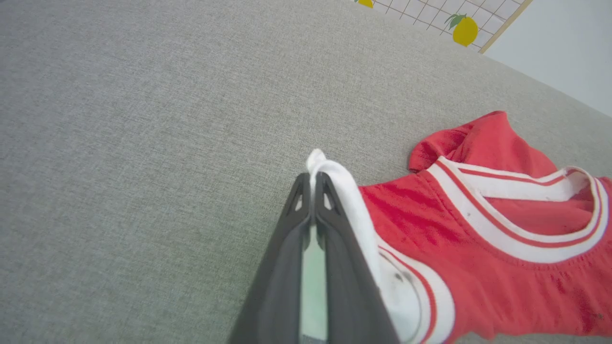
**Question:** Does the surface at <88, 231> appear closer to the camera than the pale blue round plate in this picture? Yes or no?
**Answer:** I'd need a view that shows the pale blue round plate, and this one doesn't.

**Question:** How far into the scene is the surface at <414, 201>, counting from the camera, in centimeters? Reply in plain English.
**Answer:** The surface at <414, 201> has a depth from the camera of 15.4 cm.

**Question:** Can you tell how far the white grid panel is from the camera, in centimeters? Reply in plain English.
**Answer:** In this image, the depth of the white grid panel is roughly 71.8 cm.

**Question:** Please verify whether the lens is less than 35 cm from the surface at <114, 126>. Yes or no?
**Answer:** Yes

